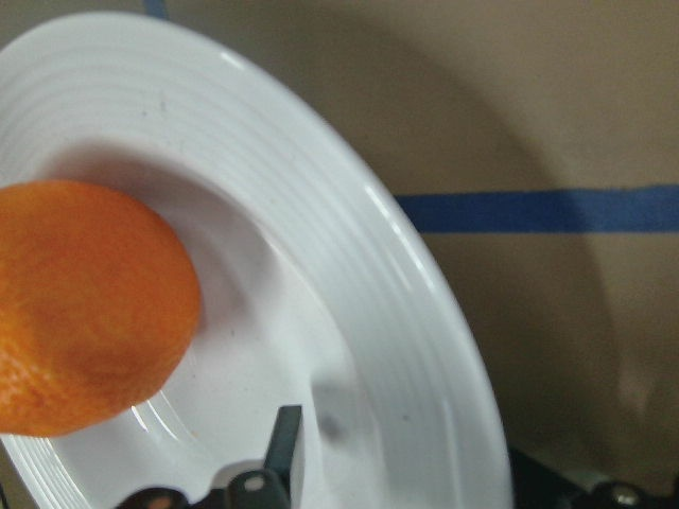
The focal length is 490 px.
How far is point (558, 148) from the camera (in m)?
0.104
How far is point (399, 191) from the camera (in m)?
0.125
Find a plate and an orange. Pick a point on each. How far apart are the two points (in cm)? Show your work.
Plate: at (333, 317), depth: about 10.8 cm
Orange: at (100, 292), depth: about 12.1 cm
Gap across the image: about 5.7 cm
Depth gap = 12.1 - 10.8 = 1.3 cm
Total distance = sqrt(gap across the image^2 + depth gap^2) = sqrt(5.7^2 + 1.3^2) = 5.8 cm
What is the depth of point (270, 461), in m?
0.122
